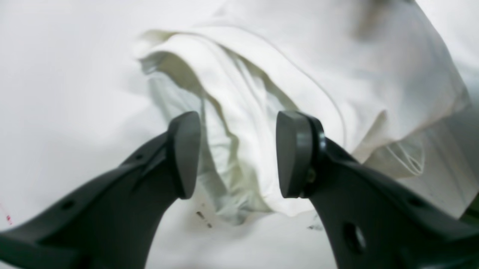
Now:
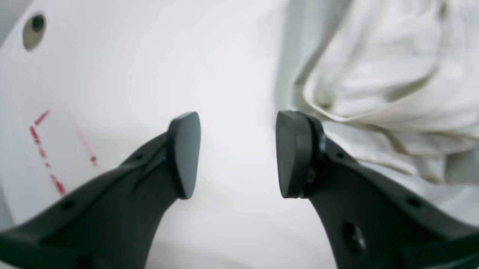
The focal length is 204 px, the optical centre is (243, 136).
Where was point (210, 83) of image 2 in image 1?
[100, 121]
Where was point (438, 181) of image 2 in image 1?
hidden
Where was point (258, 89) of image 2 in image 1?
[145, 119]
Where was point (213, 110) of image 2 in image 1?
[108, 147]
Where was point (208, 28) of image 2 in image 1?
[87, 67]
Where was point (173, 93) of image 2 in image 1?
[67, 137]
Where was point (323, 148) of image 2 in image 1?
on the gripper
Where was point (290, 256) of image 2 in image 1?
out of view
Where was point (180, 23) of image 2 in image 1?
[59, 66]
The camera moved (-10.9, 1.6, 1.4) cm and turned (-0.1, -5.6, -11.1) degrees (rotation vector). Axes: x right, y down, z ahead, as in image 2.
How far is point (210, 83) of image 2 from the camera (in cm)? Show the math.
In image 1: (100, 121)
Lens distortion: small
Corrected for the turn = (100, 121) rotated by (0.1, 5.6, 11.1) degrees = (133, 98)
Parallax in x = 133 - 210 = -77 px
Pixels from centre = 133 - 243 = -110 px
Depth = (focal length × move right - pixels from centre × move ahead) / parallax = (204 × (-10.9) - (-110) × 1.4) / (-77) = (-2223.6 - (-154)) / (-77) = -2069.6 / (-77) = 26.9 cm
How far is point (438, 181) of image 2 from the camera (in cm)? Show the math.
In image 1: hidden, so can't triangulate
Estimated depth ≈ 20.6 cm
